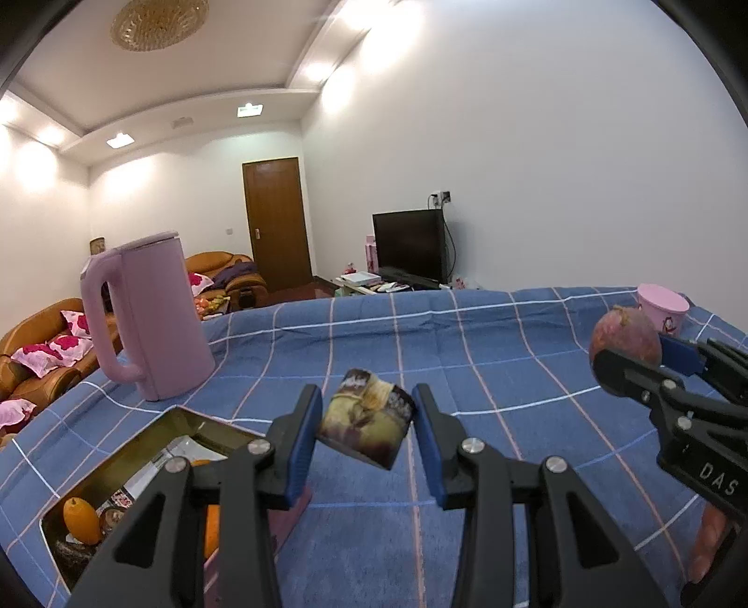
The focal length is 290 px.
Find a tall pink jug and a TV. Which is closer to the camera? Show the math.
Tall pink jug: at (164, 343), depth ≈ 30.6 cm
TV: at (411, 243), depth ≈ 179.8 cm
Compare the depths: 30.6 < 179.8
Closer to the camera: tall pink jug
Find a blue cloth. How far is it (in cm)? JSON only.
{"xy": [372, 539], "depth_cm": 14.1}
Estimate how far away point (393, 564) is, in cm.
12.2
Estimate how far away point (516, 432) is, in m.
0.213
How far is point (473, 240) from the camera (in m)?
1.502
